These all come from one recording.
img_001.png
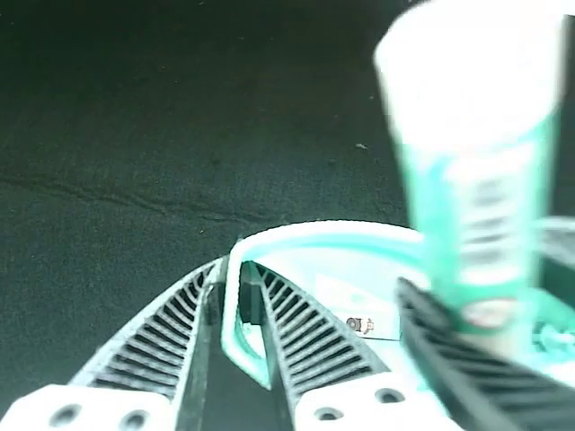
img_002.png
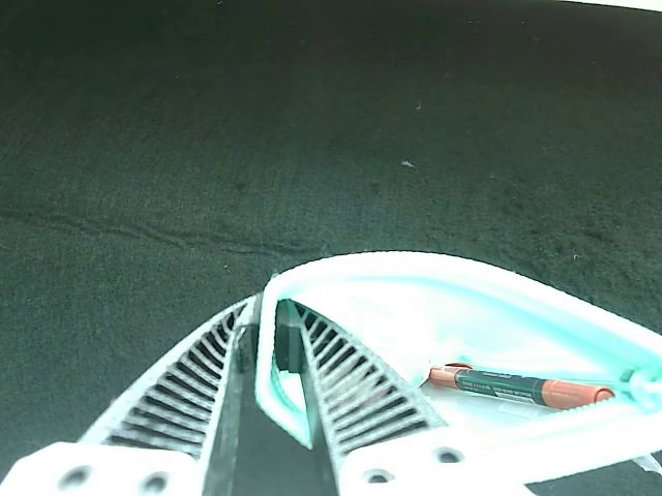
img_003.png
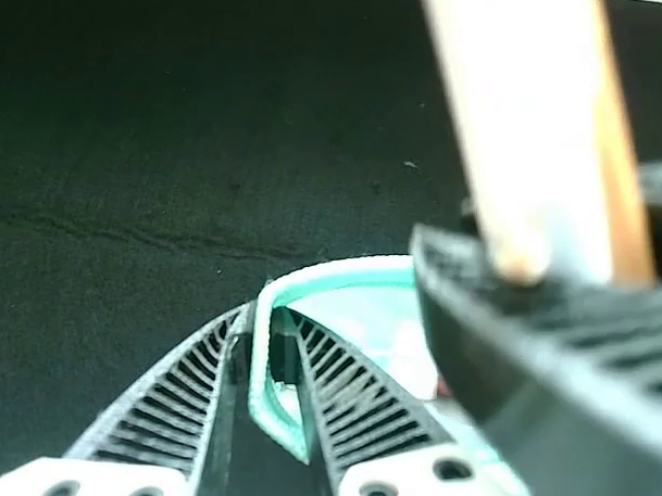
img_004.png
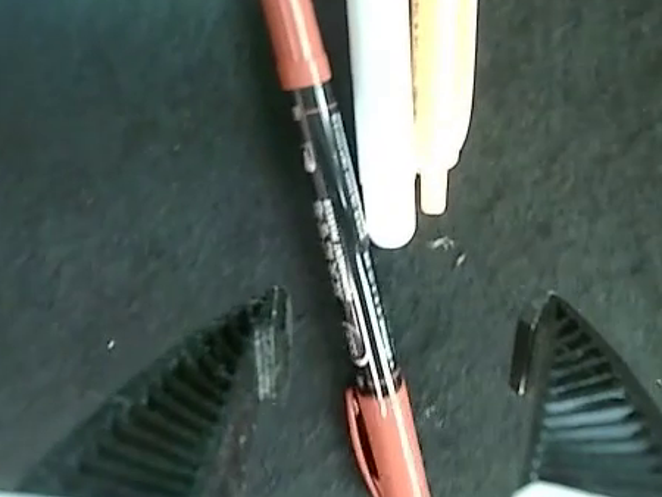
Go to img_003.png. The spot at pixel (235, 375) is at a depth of twelve centimetres.
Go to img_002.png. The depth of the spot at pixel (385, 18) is thirty-nine centimetres.
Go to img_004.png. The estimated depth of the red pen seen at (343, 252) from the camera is sixteen centimetres.
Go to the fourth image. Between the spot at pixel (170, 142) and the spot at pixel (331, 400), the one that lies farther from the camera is the spot at pixel (331, 400).
